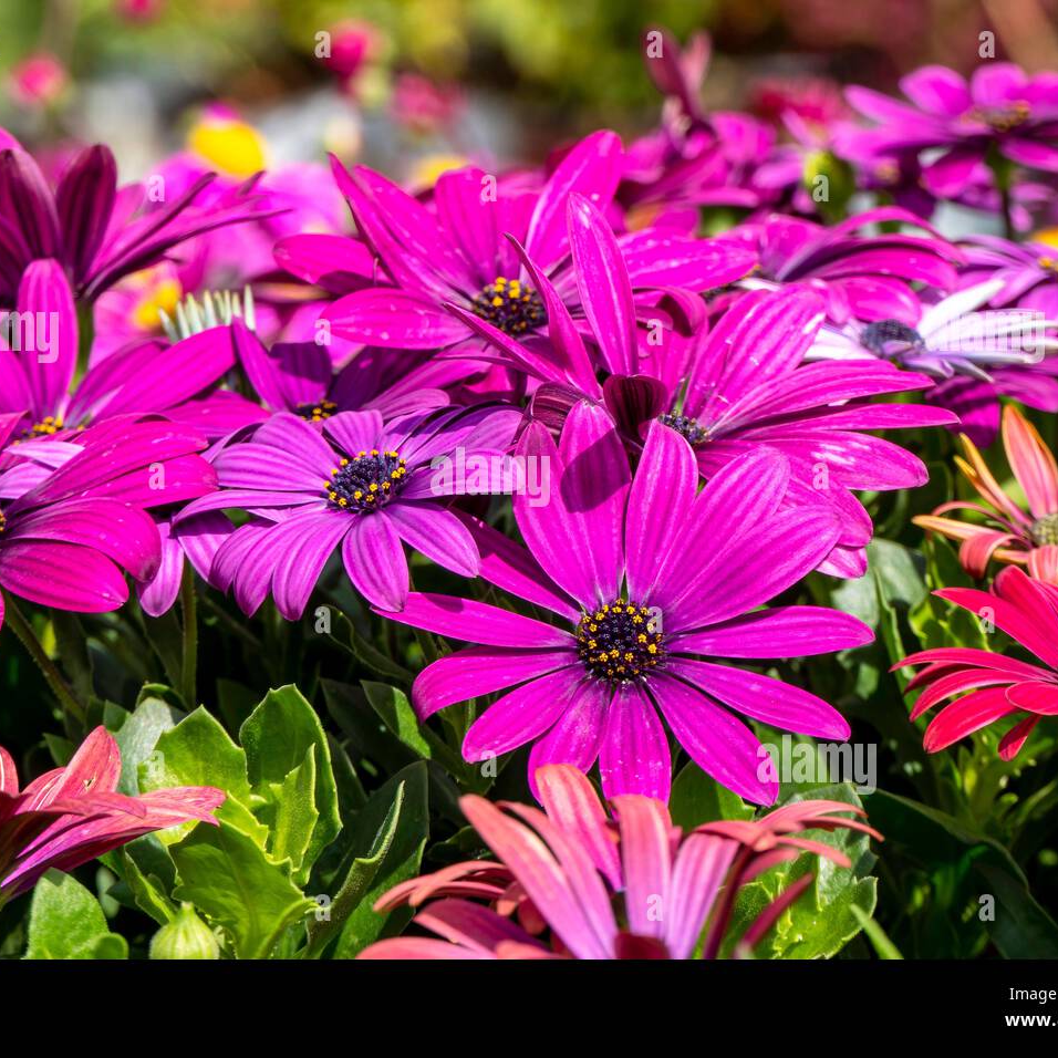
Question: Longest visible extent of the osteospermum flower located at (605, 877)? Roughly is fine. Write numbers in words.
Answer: six centimetres

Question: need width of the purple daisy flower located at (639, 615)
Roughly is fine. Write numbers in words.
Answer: six centimetres

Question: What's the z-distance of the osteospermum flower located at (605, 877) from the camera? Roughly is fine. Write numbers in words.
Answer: twenty-eight centimetres

